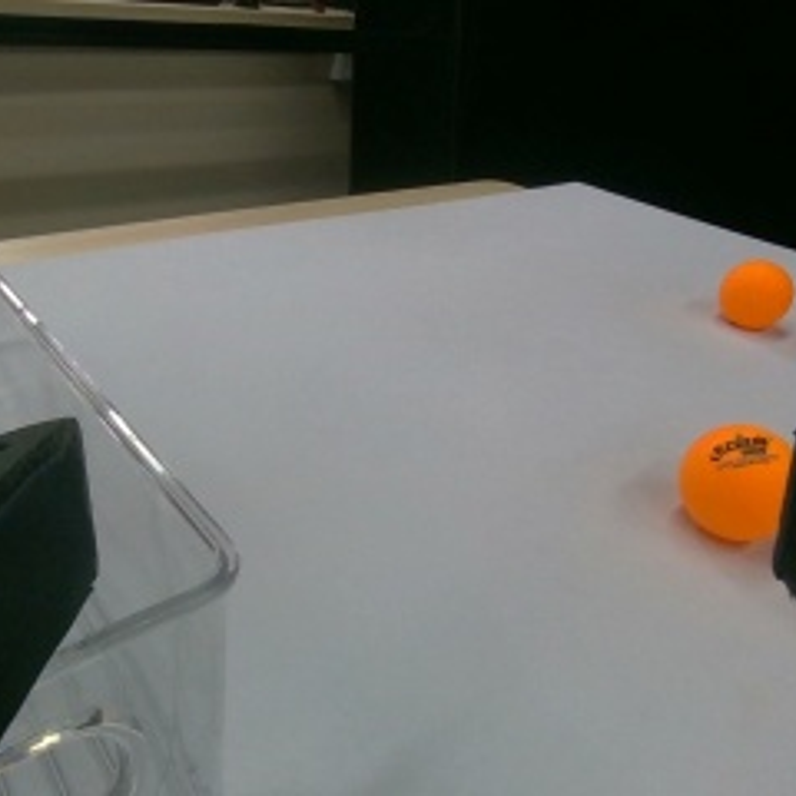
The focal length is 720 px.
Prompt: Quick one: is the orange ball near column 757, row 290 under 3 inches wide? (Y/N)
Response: Y.

